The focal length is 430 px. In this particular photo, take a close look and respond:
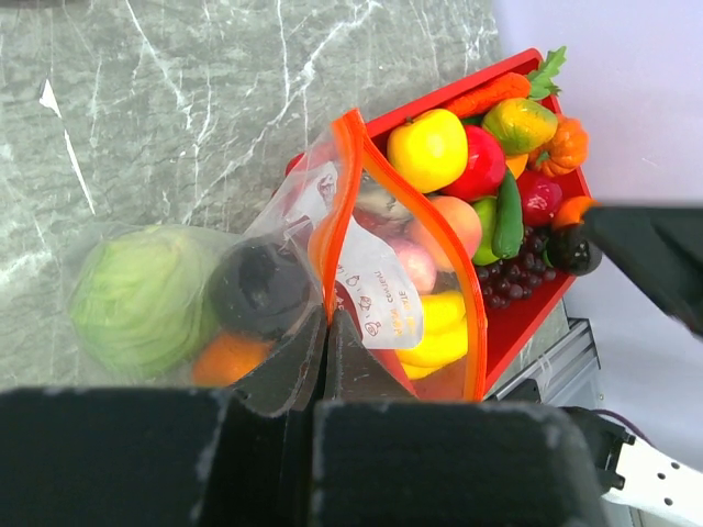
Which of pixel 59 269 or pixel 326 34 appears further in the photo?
pixel 326 34

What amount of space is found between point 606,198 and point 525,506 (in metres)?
0.73

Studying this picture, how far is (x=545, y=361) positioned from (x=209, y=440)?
69.6 centimetres

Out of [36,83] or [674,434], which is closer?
[36,83]

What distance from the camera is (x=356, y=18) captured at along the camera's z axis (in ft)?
1.58

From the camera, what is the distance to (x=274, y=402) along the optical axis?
7.1 cm

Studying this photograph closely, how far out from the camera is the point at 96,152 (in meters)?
0.32

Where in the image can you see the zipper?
(320,247)

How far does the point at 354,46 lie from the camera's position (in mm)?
477

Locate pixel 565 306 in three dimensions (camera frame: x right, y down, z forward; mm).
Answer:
(367, 69, 729)

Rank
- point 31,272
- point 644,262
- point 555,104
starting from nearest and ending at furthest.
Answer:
1. point 644,262
2. point 31,272
3. point 555,104

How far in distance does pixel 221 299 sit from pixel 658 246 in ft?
0.83

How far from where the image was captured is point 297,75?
0.43m

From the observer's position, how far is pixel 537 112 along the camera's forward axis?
487 mm

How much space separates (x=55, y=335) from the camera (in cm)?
29.7

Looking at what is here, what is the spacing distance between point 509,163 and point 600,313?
346 mm

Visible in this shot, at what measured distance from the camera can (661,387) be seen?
66.7cm

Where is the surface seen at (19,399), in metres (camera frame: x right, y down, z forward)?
(-0.026, 0.010, 0.033)
